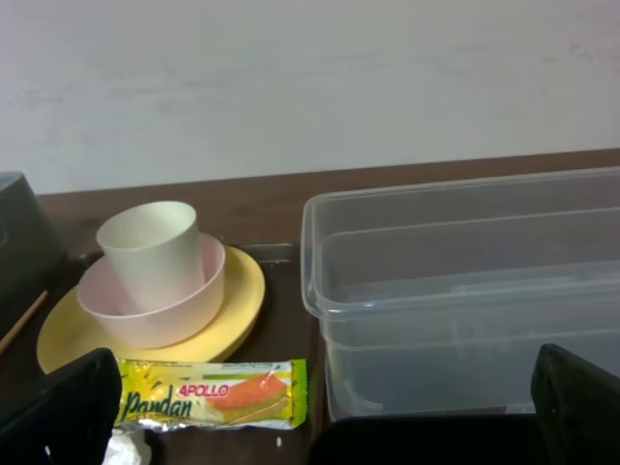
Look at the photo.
[request] From this vantage point, how far off is pixel (239, 103)?
[reply] 57.3 cm
[request] which of pixel (70, 162) and pixel (473, 23) does the camera see from farther away
[reply] pixel (70, 162)
[request] What's the z-distance of pixel (217, 442) from the camera?
[reply] 25.9 cm
[request] Measure pixel (571, 102) to pixel (239, 103), straight line.
[reply] 44.7 cm
[request] Am I right that pixel (571, 102) is closer to the camera than pixel (193, 230), or not? Reply YES or NO.
[reply] NO
[request] From this vantage point, how far off is pixel (242, 87)?
[reply] 56.1 cm
